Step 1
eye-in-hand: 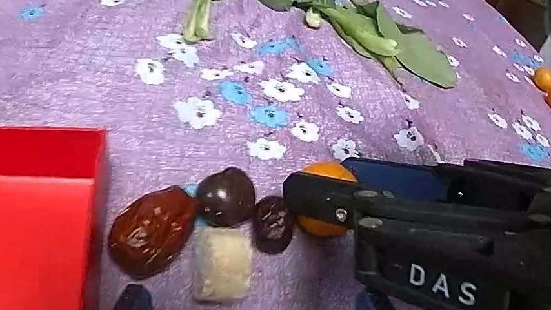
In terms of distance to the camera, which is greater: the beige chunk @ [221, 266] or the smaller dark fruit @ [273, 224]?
Seen from the camera, of the beige chunk @ [221, 266] and the smaller dark fruit @ [273, 224] the further one is the smaller dark fruit.
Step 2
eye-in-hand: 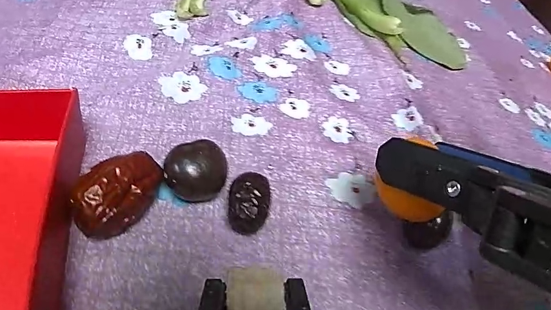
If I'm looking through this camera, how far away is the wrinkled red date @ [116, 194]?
Measured from the camera, the wrinkled red date @ [116, 194] is 15 cm away.
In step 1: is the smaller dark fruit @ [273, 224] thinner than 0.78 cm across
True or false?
false
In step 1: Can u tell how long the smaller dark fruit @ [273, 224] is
The longest visible dimension of the smaller dark fruit @ [273, 224] is 3 cm.
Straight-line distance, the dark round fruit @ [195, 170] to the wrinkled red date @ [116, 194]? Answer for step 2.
The direct distance between the dark round fruit @ [195, 170] and the wrinkled red date @ [116, 194] works out to 3 cm.
